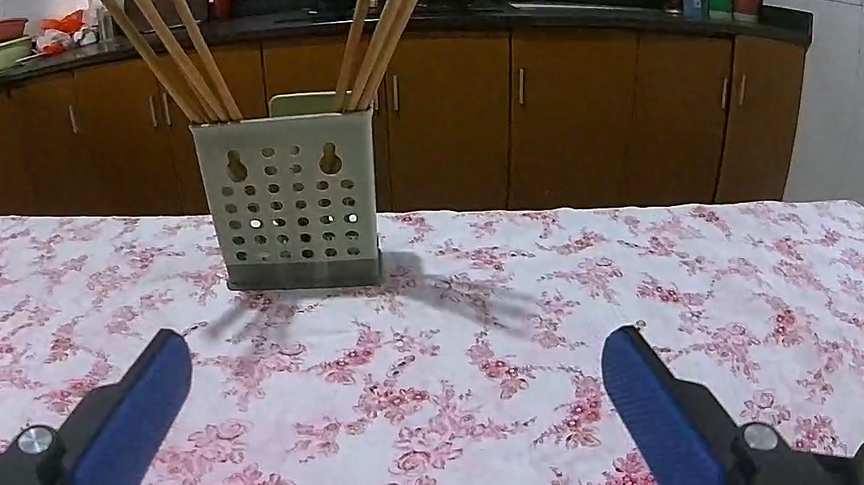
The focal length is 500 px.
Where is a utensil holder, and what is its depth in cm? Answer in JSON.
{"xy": [290, 178], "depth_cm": 35.1}
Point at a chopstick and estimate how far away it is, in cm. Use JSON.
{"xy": [222, 90], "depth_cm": 31.8}
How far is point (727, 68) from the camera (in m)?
1.363
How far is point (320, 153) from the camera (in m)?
0.343
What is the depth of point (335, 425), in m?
0.258
